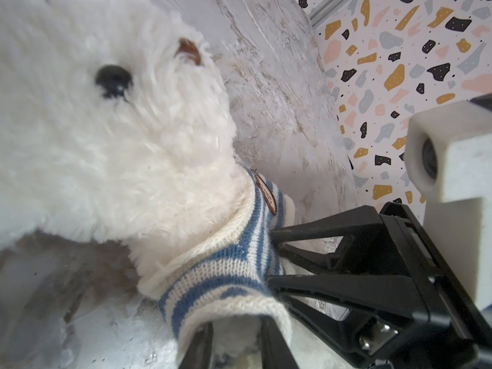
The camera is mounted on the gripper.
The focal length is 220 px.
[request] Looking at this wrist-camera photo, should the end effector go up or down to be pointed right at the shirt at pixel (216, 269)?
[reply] up
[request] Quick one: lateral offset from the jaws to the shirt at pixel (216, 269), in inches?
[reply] 0.4 in left
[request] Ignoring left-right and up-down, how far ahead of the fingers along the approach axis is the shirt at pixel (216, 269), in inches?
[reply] about 0.9 in
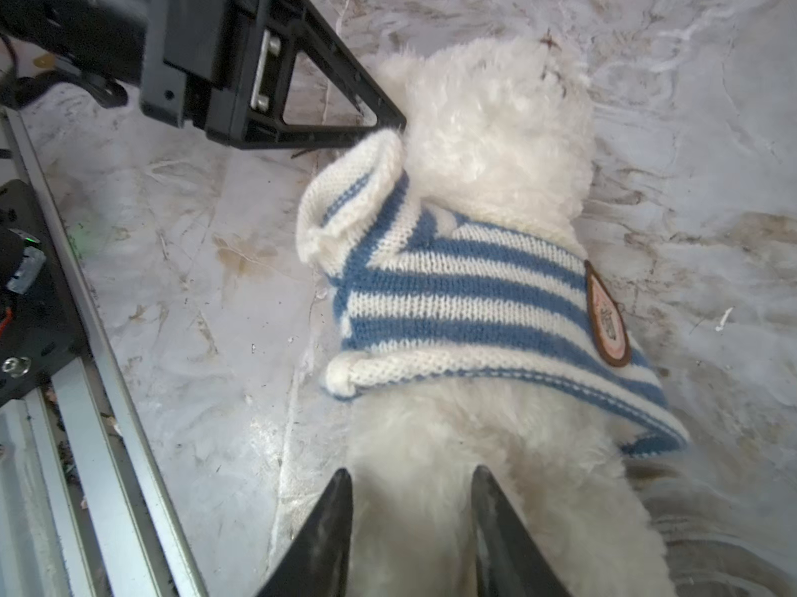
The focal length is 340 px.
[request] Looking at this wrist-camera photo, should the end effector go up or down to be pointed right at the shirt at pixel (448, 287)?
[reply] up
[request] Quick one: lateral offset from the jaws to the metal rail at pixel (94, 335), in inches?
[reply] 8.9 in left
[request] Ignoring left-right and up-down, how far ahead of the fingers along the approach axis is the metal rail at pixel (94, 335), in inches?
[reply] about 5.8 in
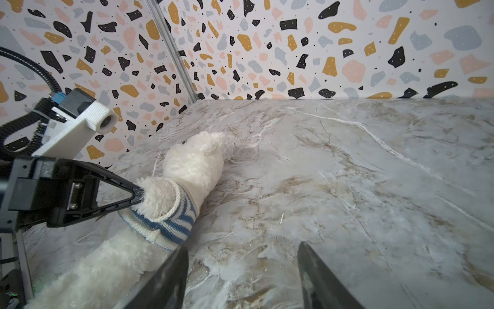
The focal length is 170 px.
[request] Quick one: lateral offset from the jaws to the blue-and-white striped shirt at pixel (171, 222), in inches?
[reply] 3.7 in left
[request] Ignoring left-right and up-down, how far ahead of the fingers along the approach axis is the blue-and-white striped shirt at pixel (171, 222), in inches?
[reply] about 4.3 in
